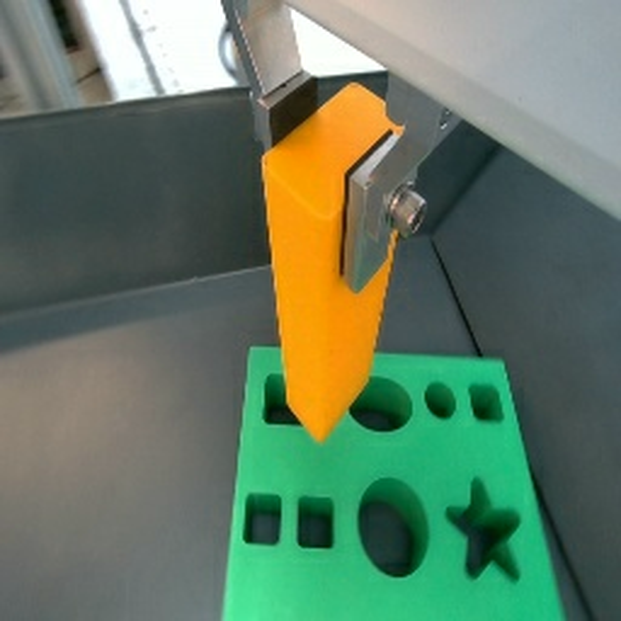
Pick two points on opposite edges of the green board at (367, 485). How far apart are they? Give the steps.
Physical size ≈ 22.8 cm
Edge pixels: (236, 485), (532, 485)
Apparent size = 532 − 236 = 296 px
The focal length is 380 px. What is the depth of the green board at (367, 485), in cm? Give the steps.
Depth = focal length × physical size ÷ apparent size = 380 × 22.8 ÷ 296 = 29.3 cm
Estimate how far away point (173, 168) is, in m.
0.37
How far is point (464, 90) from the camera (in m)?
0.07
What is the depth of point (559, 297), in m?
0.35
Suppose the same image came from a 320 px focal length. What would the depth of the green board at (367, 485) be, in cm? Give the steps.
Depth = focal length × physical size ÷ apparent size = 320 × 22.8 ÷ 296 = 24.6 cm
